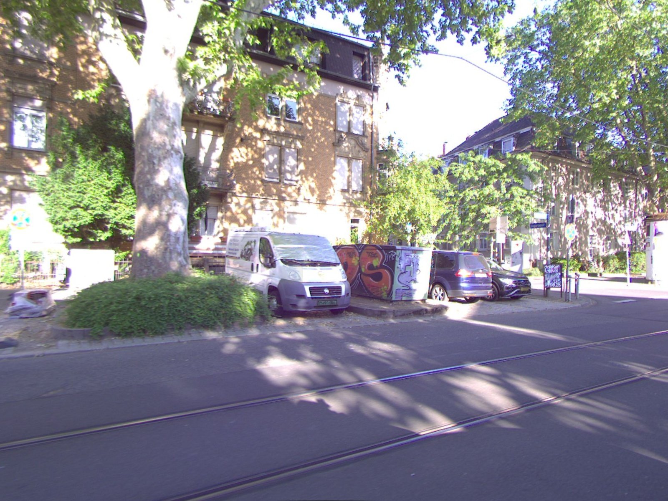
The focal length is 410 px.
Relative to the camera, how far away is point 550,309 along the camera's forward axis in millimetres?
12502

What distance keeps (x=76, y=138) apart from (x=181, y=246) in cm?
861

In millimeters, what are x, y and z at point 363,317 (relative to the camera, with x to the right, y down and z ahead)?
(721, 1596, 10220)

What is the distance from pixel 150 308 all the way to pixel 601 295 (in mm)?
16928

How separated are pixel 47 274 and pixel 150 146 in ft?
30.6

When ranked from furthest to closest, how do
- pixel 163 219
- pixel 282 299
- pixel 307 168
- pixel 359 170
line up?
1. pixel 359 170
2. pixel 307 168
3. pixel 282 299
4. pixel 163 219

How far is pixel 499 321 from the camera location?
9.75 m

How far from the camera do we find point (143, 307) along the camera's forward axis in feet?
25.5

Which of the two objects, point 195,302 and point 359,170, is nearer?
point 195,302

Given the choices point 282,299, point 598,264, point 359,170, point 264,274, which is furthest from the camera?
point 598,264

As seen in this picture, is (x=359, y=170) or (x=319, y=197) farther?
(x=359, y=170)

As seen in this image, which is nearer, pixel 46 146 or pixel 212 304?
pixel 212 304

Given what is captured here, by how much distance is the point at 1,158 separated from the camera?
17122mm

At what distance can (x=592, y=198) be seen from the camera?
135 ft

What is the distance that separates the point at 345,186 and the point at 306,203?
2962 millimetres

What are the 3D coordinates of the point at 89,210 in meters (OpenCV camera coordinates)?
(-9.11, -1.42, 15.22)

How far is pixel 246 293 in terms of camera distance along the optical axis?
8.95 meters

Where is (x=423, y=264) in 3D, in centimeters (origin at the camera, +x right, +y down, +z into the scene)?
(261, 41, 1204)

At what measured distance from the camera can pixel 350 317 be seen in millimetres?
10029

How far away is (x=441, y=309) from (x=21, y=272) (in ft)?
48.9

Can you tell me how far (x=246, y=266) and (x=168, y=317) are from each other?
12.6 feet

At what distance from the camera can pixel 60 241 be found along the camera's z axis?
51.0ft

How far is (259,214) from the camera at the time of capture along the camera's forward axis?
23.3m
